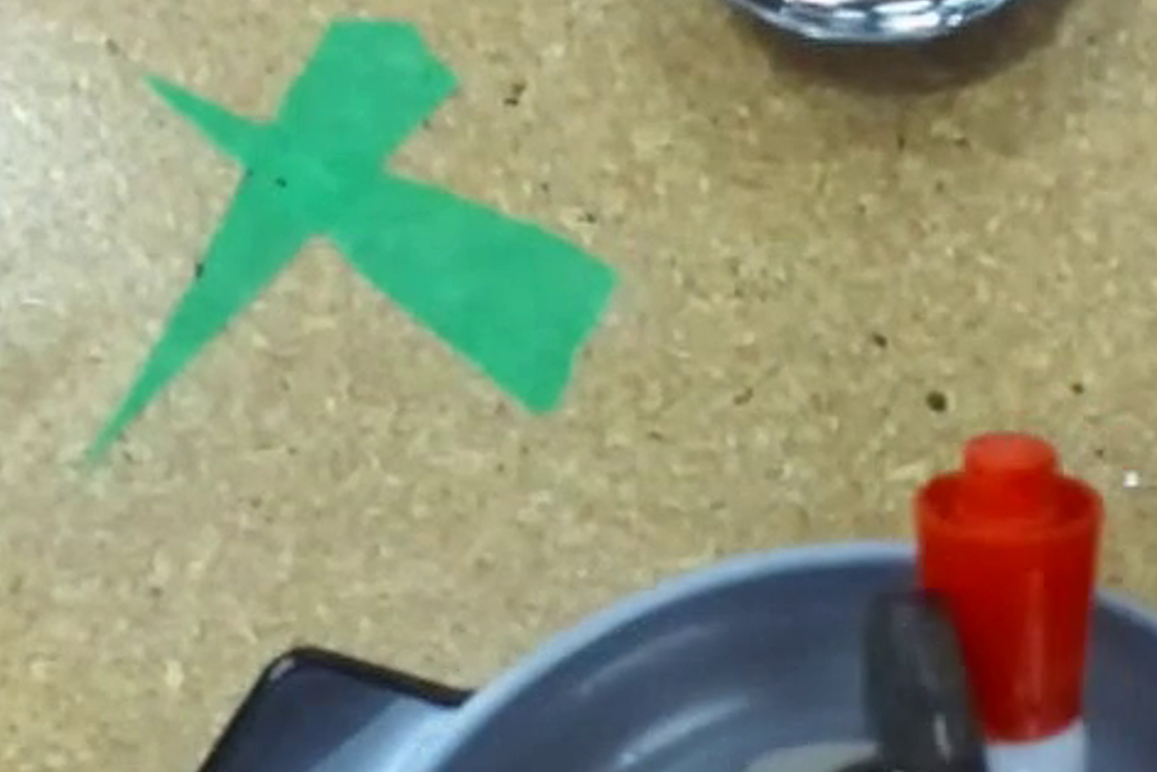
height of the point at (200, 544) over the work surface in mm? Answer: 0 mm
